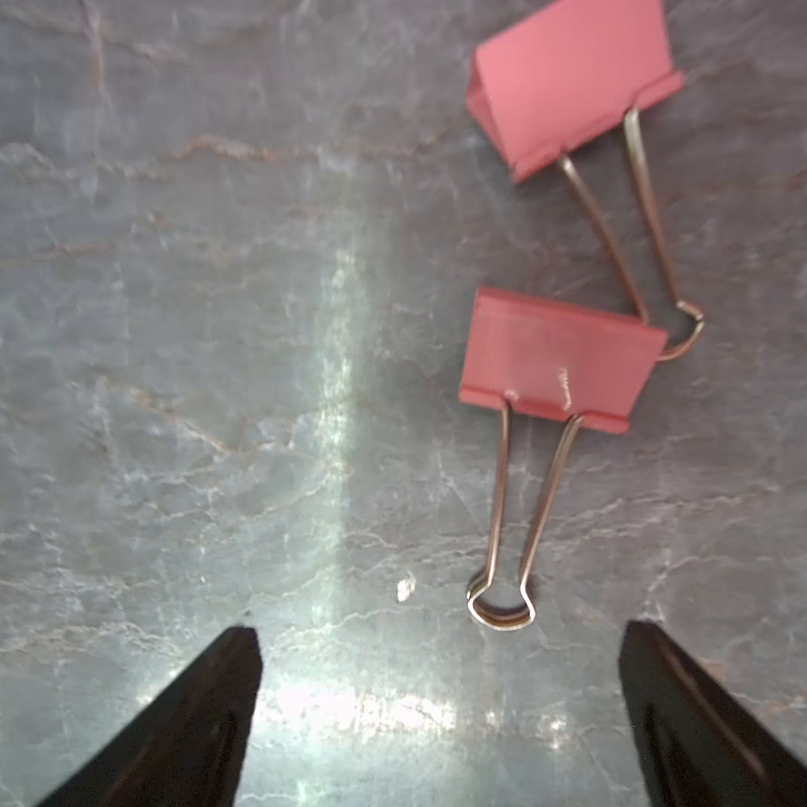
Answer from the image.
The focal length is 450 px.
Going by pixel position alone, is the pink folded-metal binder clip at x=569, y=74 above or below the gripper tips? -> The pink folded-metal binder clip at x=569, y=74 appears above the gripper tips in the shot.
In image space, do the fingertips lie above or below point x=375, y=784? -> In the image, the fingertips are above point x=375, y=784.
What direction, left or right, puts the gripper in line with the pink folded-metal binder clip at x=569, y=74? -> Right, judging by the image.
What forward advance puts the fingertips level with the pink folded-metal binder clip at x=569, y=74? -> I'd say 81 millimeters.
